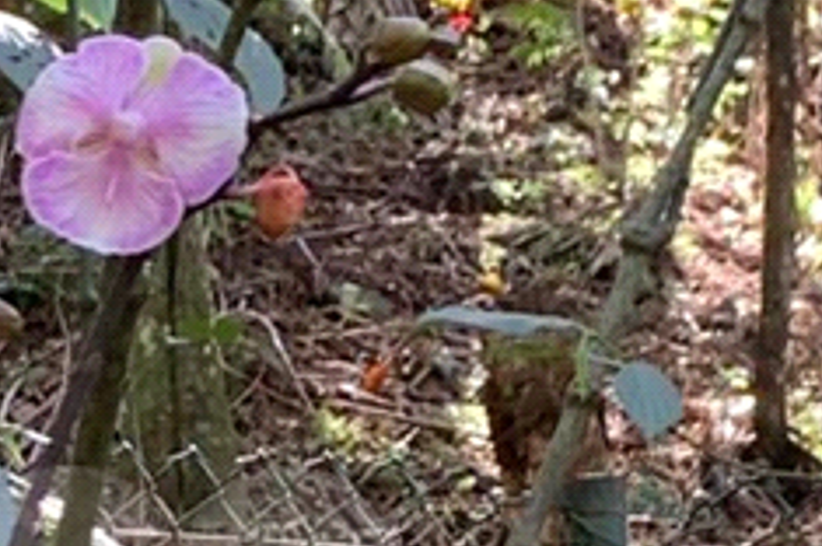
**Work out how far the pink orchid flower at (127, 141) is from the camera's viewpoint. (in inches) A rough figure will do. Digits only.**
34

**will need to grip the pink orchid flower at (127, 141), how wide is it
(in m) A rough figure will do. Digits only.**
0.07

